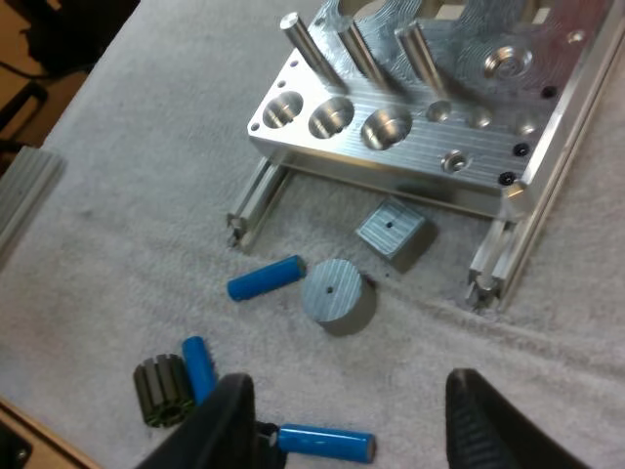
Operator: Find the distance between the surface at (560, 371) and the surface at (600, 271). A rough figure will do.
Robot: 7 centimeters
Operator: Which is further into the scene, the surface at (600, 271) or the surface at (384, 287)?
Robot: the surface at (384, 287)
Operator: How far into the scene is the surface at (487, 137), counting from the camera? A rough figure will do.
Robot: 39 centimeters
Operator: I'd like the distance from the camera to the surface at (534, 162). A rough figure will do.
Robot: 37 centimeters
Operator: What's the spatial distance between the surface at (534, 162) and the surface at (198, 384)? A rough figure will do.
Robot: 29 centimeters
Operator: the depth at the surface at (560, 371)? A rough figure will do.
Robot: 36 centimeters
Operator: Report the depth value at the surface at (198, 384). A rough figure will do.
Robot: 45 centimeters
